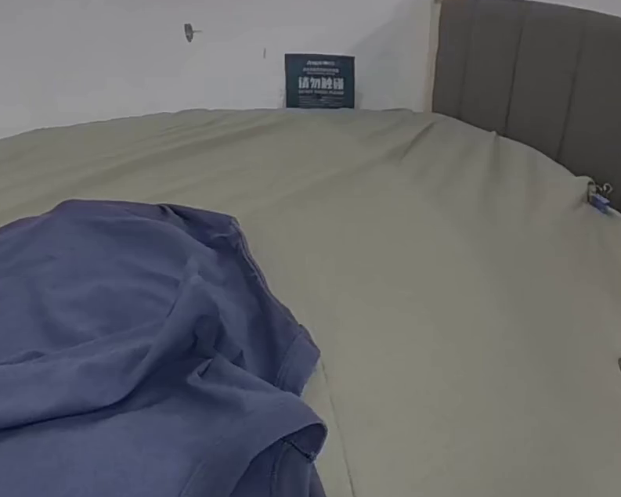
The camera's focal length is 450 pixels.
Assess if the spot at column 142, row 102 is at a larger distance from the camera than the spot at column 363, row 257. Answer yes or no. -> Yes
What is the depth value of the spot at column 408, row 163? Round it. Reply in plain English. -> About 0.62 metres from the camera.
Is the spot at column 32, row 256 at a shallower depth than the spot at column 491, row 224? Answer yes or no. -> Yes
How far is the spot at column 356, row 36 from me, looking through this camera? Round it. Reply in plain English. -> Depth: 1.08 metres.
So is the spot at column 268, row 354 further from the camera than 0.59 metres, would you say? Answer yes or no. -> No
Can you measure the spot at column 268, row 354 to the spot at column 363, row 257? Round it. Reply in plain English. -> I'd say 0.15 metres.
